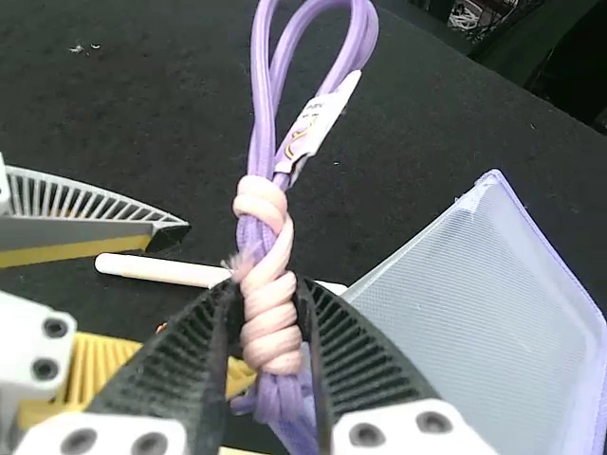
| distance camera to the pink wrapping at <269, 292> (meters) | 0.120 |
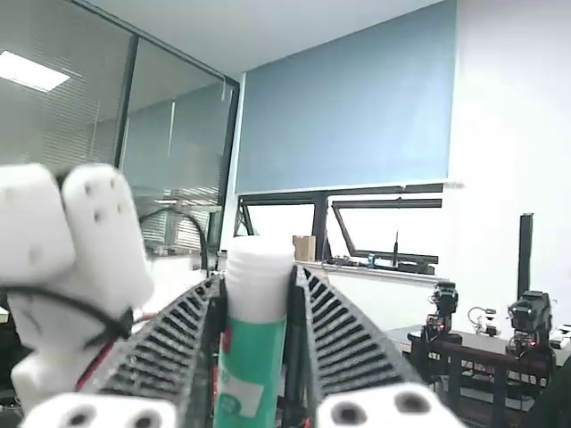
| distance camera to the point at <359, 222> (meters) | 2.535 |
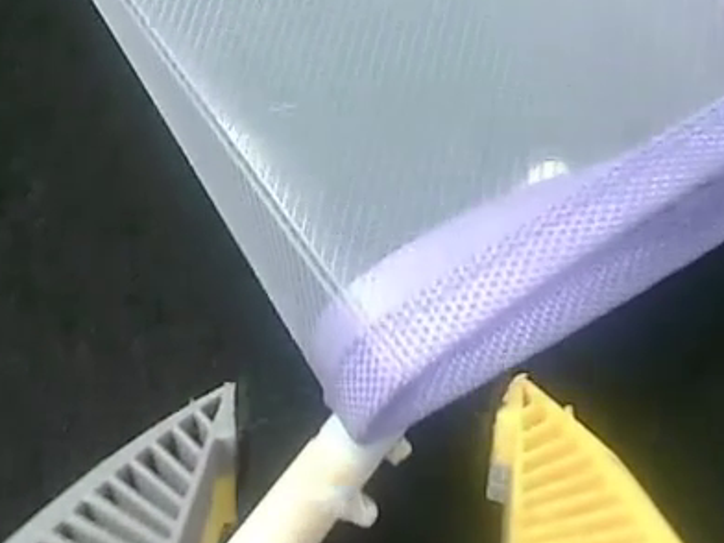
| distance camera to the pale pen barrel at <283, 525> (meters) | 0.156 |
